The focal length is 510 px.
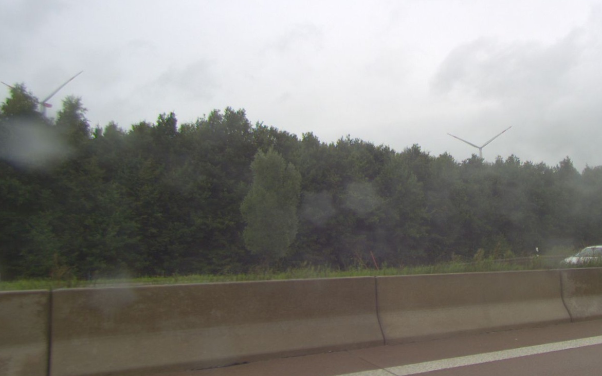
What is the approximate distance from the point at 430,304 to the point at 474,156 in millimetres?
74605

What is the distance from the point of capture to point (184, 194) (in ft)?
175

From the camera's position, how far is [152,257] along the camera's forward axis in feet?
168

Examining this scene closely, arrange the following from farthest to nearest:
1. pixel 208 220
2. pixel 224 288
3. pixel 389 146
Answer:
pixel 389 146, pixel 208 220, pixel 224 288

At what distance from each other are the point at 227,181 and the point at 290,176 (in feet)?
56.7

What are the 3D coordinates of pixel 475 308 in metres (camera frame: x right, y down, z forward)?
(2.49, 1.65, 6.90)

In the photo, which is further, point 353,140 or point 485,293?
point 353,140

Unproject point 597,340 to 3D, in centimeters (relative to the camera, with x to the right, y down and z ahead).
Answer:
(384, 190, 601)

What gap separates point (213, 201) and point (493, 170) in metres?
40.8

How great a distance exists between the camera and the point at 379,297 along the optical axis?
6.32 meters

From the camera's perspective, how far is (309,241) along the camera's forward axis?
2227 inches

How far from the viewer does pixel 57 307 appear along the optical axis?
198 inches

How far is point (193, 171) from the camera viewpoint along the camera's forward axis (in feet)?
179

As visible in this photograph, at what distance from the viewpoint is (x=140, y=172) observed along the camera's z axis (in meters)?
52.1

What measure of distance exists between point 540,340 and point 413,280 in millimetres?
1773

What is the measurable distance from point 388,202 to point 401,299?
5515cm

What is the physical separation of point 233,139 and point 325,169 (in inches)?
413

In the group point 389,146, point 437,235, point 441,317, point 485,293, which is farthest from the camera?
point 389,146

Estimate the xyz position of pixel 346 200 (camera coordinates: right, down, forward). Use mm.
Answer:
(5072, 1301, 56164)

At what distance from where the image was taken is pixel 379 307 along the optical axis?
6.29m

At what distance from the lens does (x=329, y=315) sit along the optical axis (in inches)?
238

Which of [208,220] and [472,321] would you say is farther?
[208,220]

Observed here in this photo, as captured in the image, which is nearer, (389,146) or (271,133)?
(271,133)
